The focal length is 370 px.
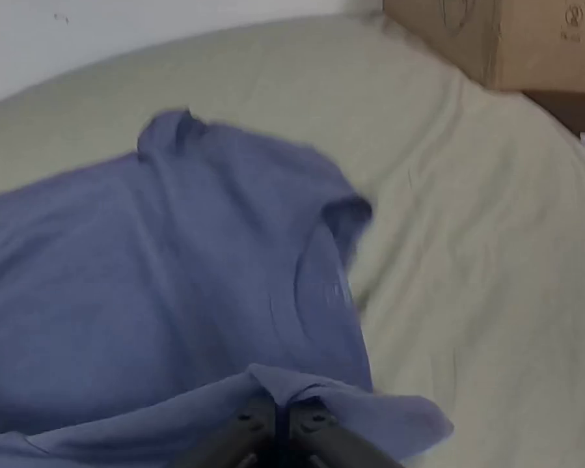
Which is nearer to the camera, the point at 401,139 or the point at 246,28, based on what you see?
the point at 401,139

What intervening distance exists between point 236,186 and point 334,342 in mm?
185

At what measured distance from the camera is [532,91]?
51.0 cm

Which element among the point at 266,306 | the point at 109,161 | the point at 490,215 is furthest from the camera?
the point at 109,161

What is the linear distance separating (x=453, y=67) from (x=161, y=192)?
54.4cm

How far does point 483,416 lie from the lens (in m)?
0.20

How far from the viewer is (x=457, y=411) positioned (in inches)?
7.97

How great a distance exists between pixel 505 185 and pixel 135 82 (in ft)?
2.30

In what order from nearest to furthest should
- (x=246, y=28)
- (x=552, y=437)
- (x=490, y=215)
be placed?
1. (x=552, y=437)
2. (x=490, y=215)
3. (x=246, y=28)

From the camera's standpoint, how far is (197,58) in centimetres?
73.8

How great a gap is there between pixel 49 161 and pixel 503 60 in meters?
0.73

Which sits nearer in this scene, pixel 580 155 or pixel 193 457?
pixel 193 457

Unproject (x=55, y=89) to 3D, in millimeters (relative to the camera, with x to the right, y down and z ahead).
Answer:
(-620, -386, 799)

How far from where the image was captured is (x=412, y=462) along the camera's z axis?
18.4 cm

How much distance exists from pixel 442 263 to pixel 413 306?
50mm

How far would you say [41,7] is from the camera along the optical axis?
0.79 m

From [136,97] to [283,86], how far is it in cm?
28.3

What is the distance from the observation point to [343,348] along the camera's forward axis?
0.24 m

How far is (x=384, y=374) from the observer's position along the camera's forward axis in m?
0.23

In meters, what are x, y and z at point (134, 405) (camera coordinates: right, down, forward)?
(-0.109, 0.119, 0.223)

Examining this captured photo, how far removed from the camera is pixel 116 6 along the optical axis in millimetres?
846

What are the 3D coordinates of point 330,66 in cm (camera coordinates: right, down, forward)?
(6.9, -29.3, 60.6)

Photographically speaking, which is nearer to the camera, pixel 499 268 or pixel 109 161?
pixel 499 268
